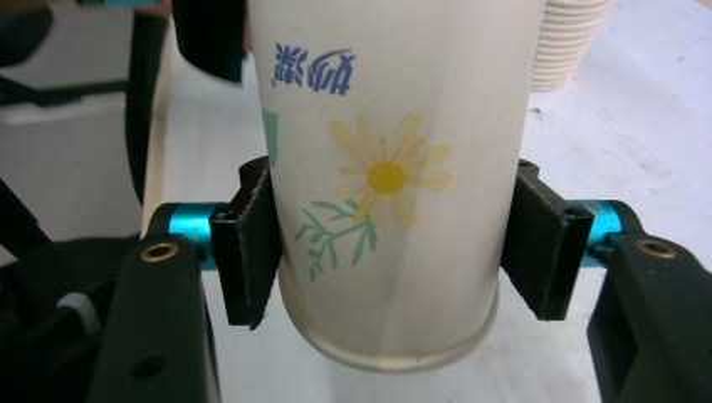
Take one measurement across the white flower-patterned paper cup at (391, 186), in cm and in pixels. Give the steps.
Real size: about 5.4 cm
Edges: (274, 186), (513, 186)
Size in the image = 513 - 274 = 239 px
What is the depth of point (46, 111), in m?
1.182
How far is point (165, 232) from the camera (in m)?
0.081
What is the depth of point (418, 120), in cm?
6.6
